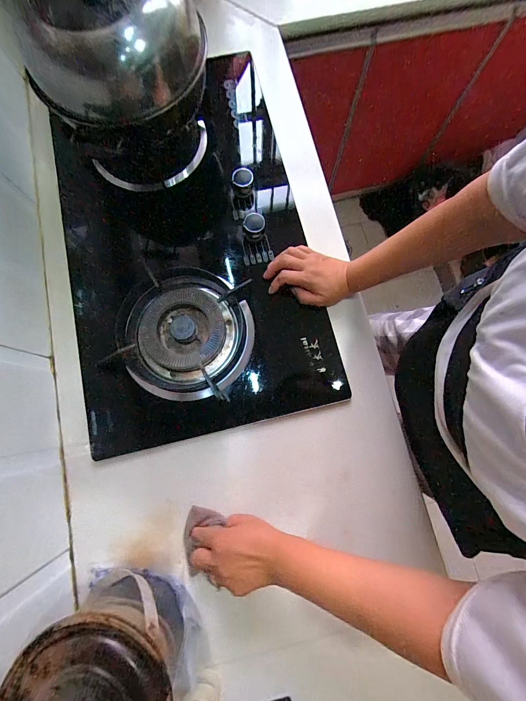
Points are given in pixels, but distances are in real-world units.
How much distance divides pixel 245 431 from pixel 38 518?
1.003 ft

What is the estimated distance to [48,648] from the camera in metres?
0.31

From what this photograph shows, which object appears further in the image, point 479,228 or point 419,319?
point 419,319

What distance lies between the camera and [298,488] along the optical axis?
0.48m

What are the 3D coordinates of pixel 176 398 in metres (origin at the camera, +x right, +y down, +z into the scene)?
(-0.140, 0.078, 0.499)

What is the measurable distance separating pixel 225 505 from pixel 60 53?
26.46 inches

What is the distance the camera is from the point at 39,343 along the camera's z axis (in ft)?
1.65

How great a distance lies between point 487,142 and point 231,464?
58.15 inches

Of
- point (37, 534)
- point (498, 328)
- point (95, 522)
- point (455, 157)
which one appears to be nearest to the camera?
point (498, 328)

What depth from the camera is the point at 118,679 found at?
0.30 metres

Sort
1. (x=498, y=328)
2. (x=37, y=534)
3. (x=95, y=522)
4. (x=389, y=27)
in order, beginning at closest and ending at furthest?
(x=498, y=328)
(x=37, y=534)
(x=95, y=522)
(x=389, y=27)

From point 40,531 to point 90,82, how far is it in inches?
24.57

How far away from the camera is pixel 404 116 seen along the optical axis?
3.506ft

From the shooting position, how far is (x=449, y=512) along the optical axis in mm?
467

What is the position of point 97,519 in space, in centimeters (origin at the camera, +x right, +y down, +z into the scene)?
(-25.4, 25.9, 47.1)

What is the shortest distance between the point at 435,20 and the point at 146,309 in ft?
3.23

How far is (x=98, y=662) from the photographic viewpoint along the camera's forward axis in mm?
307

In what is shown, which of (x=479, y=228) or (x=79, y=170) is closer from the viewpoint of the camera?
(x=479, y=228)

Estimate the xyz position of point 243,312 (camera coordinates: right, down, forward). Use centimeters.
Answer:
(-3.3, -6.6, 52.8)

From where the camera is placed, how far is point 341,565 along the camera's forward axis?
35.1cm

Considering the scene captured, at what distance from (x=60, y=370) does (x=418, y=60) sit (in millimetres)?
1192

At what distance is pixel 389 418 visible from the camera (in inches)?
19.43

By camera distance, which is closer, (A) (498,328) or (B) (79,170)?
(A) (498,328)
